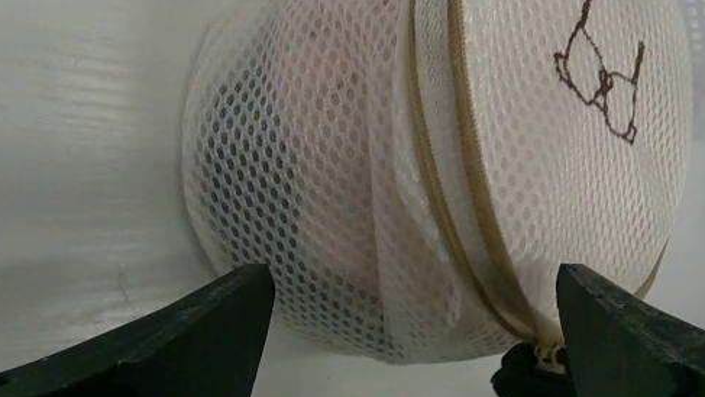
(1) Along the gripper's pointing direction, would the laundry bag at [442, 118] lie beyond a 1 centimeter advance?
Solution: Yes
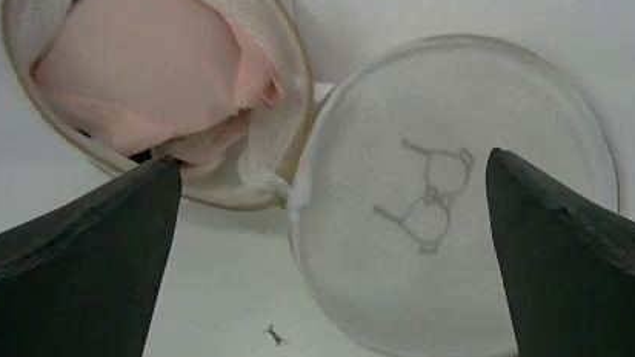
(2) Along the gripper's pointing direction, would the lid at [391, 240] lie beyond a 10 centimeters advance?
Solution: No
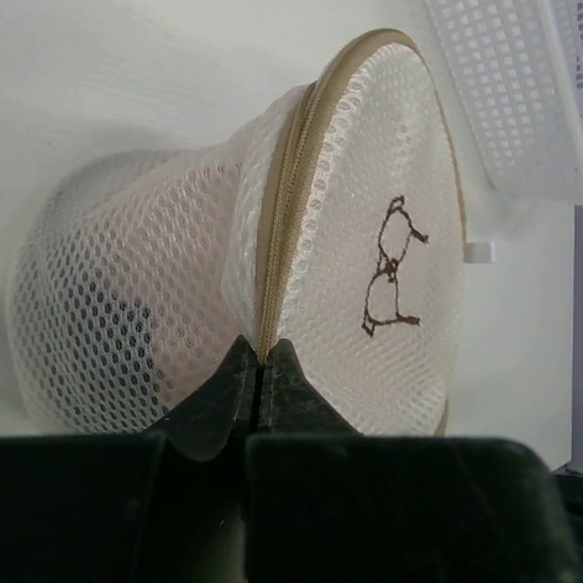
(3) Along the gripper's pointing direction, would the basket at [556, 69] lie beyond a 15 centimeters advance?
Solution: Yes
